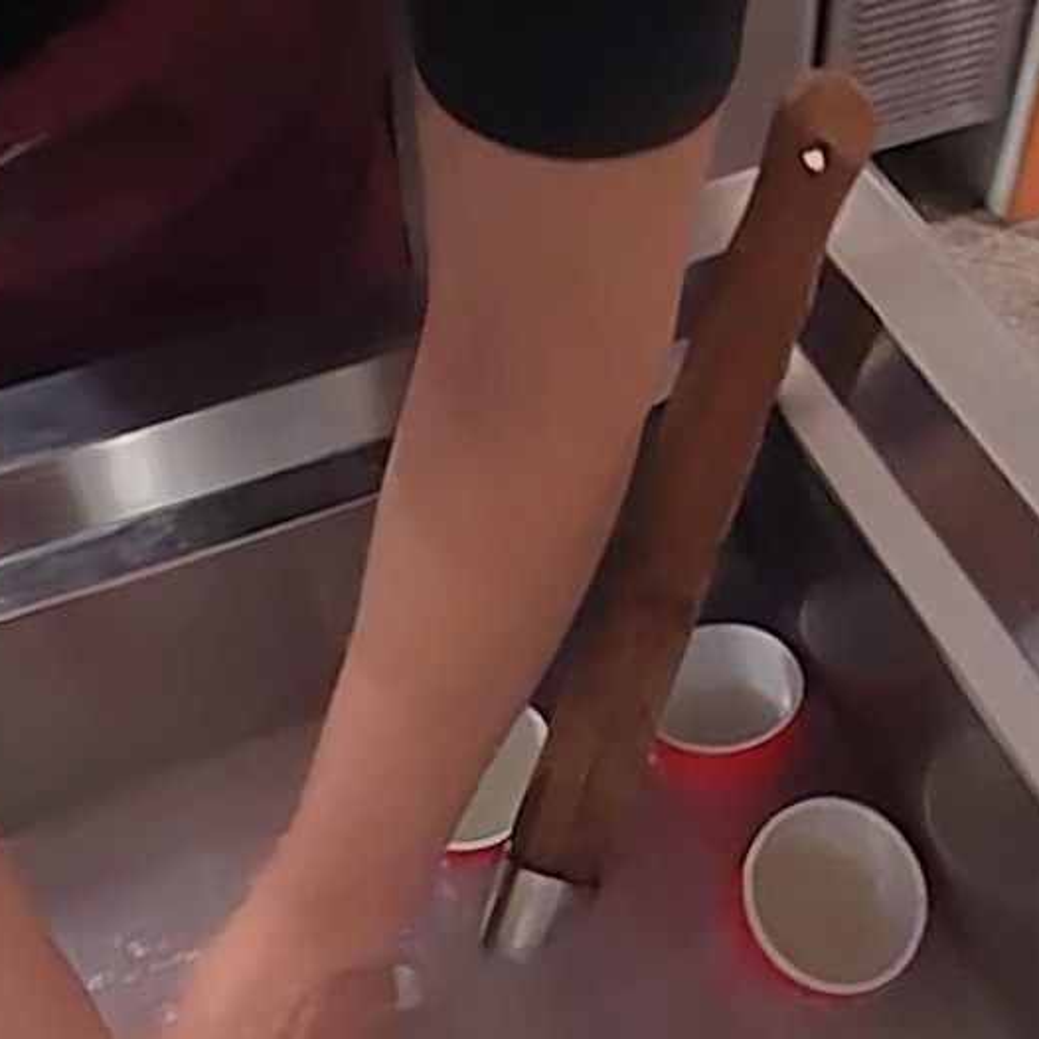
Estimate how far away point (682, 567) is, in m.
0.443
